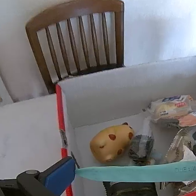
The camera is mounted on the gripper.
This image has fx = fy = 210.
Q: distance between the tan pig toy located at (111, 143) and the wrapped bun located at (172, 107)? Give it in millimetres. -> 111mm
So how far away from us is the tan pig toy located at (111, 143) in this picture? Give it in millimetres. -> 305mm
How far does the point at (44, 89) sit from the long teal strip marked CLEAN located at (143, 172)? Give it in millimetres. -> 1149mm
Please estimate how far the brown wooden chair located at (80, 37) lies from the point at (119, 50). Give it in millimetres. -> 209mm
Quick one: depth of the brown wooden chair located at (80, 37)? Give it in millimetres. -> 1006mm
